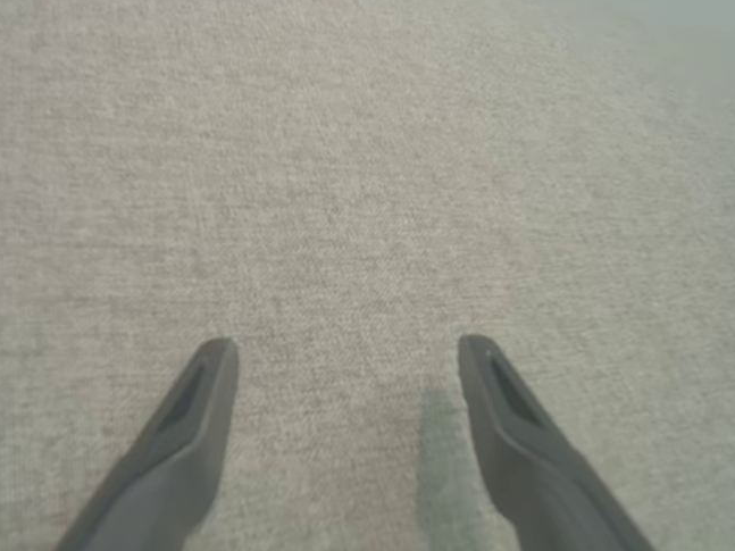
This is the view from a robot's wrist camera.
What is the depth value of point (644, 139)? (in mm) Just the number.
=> 216
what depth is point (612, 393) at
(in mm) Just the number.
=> 130
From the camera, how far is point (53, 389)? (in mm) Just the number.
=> 88
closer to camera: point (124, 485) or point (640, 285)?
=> point (124, 485)
